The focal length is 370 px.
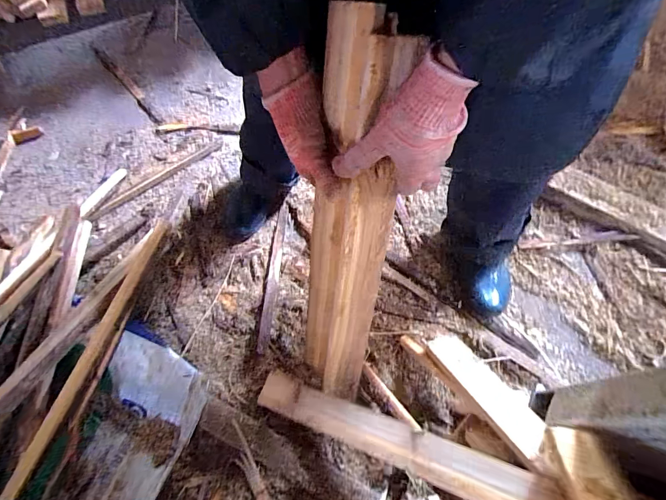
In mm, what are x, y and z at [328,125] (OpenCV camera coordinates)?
(-6, -134, 406)

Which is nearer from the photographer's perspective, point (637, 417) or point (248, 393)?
point (637, 417)

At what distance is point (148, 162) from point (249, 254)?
34.0 centimetres

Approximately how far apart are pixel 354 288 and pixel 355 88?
0.23m

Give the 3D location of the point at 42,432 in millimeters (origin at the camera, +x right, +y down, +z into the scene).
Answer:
(-413, 260, 498)

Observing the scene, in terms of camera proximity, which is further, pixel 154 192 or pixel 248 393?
pixel 154 192

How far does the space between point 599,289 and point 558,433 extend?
42.0 centimetres

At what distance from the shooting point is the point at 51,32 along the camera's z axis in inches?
34.45

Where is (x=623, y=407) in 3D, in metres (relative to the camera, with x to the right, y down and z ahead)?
(0.292, 0.159, 0.391)

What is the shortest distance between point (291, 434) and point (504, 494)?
0.969ft

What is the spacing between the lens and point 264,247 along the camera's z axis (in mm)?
743

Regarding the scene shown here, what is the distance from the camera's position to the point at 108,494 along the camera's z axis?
536 millimetres

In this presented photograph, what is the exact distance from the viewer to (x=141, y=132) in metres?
0.86

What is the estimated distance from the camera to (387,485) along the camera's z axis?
547 millimetres

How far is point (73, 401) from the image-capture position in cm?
52.6

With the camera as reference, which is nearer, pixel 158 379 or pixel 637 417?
pixel 637 417

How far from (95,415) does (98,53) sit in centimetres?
93.0

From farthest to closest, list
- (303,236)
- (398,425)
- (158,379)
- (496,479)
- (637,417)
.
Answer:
(303,236)
(158,379)
(398,425)
(496,479)
(637,417)

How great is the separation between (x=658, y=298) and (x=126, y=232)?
102.6 centimetres

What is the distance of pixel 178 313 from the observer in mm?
674

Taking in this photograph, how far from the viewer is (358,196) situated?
1.332 ft

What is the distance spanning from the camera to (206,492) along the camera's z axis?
53.9cm

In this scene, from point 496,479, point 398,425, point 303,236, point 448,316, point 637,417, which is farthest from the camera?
point 303,236
